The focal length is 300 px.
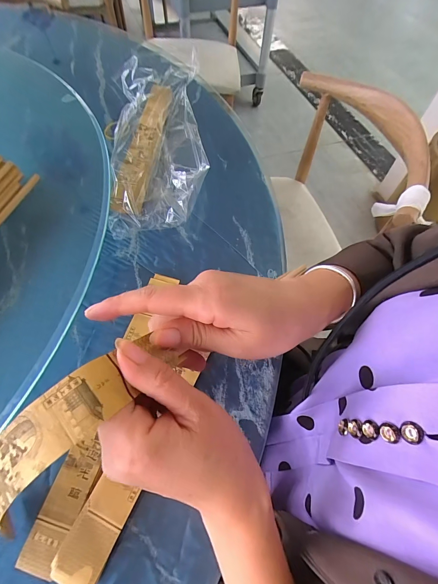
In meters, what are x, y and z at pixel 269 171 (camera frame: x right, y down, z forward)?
(0.287, -0.684, 1.688)

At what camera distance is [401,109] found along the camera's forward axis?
1.955 ft

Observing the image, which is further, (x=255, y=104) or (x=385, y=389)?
(x=255, y=104)

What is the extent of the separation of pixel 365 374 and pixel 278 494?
0.552 ft

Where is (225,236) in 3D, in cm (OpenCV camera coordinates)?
(0.9, -7.2, 38.7)

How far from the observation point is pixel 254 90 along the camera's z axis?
1.877 m

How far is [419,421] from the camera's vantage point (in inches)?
6.78

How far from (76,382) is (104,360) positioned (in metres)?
0.017

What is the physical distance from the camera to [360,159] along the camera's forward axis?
167.4 cm

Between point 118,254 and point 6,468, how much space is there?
26.3cm

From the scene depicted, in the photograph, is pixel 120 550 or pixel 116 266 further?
pixel 116 266

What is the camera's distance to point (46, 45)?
610 millimetres

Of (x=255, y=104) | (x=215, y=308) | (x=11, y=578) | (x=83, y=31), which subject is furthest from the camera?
(x=255, y=104)

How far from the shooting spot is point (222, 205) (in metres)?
0.417

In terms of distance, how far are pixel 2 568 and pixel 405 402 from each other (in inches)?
12.55

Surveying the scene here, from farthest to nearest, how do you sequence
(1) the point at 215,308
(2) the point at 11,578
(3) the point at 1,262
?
(3) the point at 1,262 → (2) the point at 11,578 → (1) the point at 215,308

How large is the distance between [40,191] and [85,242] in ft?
0.412

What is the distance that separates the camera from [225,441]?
6.65 inches

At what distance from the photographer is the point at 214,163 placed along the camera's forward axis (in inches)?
18.12

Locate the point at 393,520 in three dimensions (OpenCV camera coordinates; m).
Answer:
(0.091, 0.119, 0.155)

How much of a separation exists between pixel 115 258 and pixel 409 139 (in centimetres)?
59.6

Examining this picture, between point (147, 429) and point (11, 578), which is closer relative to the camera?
point (147, 429)

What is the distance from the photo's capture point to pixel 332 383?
251 mm
